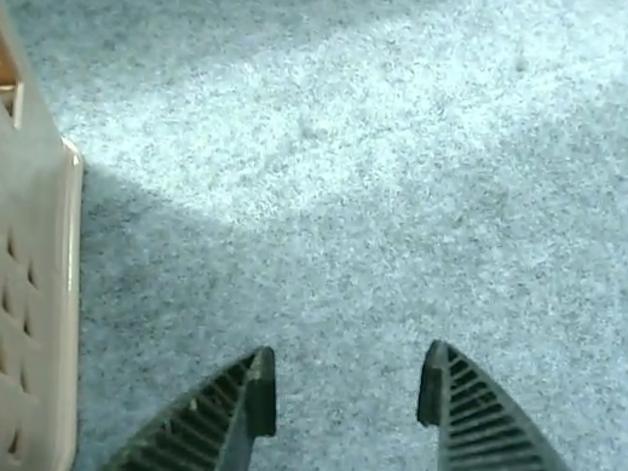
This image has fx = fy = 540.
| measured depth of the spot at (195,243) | 200 mm |
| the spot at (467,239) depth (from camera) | 212 mm |
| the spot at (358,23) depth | 264 mm |
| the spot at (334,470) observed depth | 166 mm |
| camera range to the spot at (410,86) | 247 mm |
